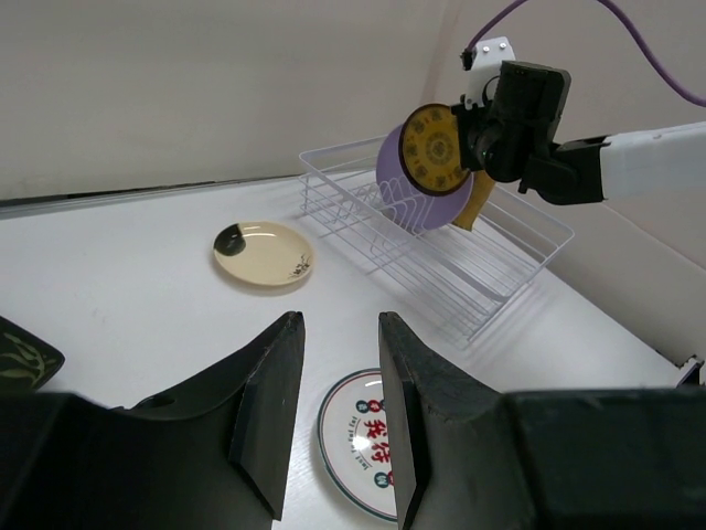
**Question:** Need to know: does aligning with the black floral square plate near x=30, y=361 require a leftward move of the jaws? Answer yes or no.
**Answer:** yes

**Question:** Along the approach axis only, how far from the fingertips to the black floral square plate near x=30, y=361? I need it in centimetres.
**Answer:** 11.5 centimetres

